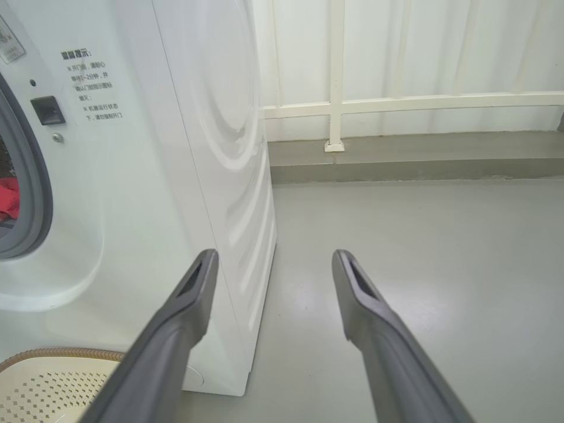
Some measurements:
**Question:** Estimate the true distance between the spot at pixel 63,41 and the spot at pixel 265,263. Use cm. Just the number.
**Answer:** 52.0

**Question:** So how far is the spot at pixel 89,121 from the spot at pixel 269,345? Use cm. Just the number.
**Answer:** 47.9

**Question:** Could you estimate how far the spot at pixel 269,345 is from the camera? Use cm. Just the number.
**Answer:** 54.0

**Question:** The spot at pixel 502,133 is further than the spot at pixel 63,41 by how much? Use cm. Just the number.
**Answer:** 100.4

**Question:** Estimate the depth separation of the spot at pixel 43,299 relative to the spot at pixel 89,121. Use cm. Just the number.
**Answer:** 14.8

